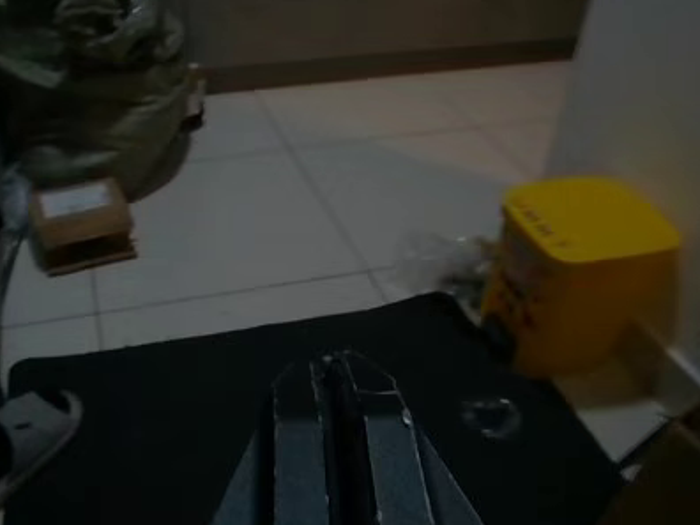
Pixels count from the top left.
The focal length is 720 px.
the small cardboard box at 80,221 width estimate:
0.2 m
